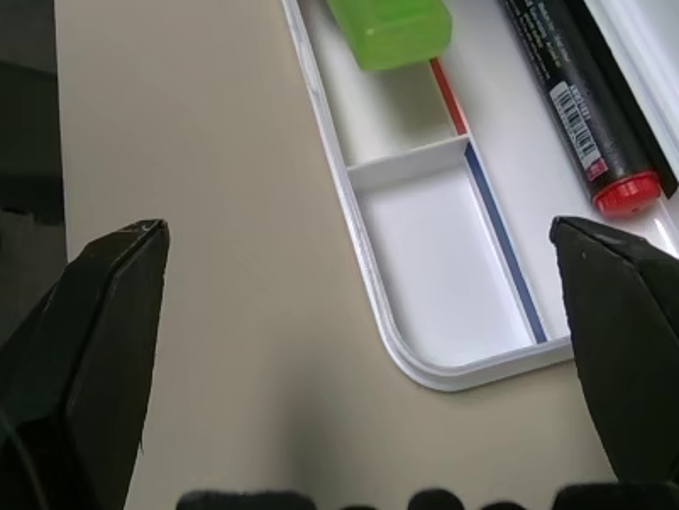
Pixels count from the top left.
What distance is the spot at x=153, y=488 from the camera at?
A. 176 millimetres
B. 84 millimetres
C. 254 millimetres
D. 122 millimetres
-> A.
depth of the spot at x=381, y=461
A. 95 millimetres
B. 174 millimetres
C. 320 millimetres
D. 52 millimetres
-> B.
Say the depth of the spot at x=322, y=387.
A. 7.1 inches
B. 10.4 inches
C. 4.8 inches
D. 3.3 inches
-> A.
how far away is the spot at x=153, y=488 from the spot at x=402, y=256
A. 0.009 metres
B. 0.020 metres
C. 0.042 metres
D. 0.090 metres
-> D.
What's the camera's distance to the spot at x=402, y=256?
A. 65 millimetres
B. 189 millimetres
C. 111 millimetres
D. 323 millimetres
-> B.
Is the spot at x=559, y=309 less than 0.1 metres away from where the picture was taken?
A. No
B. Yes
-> A.
